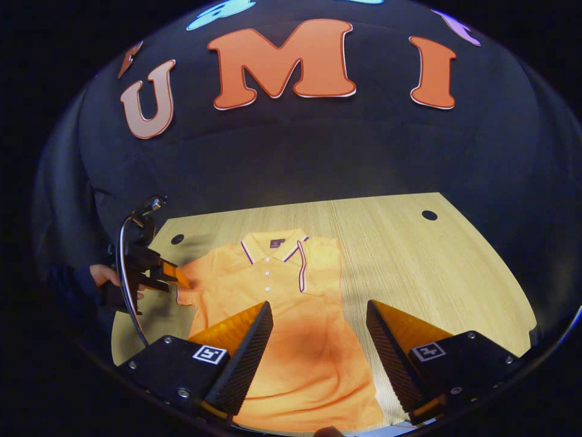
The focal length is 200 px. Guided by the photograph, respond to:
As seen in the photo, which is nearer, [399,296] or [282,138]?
[399,296]

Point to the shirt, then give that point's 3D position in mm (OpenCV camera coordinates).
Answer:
(289, 328), at (-9, 219, 295)

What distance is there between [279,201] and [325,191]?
0.154 metres

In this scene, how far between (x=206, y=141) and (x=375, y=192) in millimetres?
557

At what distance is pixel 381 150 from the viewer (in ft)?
1.562

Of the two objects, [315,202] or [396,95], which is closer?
[396,95]

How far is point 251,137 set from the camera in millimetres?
473

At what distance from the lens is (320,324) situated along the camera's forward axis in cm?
29.3

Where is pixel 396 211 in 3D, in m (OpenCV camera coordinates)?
(0.322, -0.026, 0.532)

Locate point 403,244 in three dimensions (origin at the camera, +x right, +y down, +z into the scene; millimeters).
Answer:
(276, 72, 418)

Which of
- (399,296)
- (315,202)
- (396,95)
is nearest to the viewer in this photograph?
(399,296)

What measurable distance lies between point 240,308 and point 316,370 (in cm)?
19.7

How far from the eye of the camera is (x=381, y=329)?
94 millimetres

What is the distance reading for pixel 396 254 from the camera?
1.301ft

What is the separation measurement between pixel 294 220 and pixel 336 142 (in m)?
0.279

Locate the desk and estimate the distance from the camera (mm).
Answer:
(422,273), 334 mm

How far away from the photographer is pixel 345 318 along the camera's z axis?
0.971ft

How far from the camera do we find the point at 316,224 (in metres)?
0.541

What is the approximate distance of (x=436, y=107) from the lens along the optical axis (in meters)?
0.336
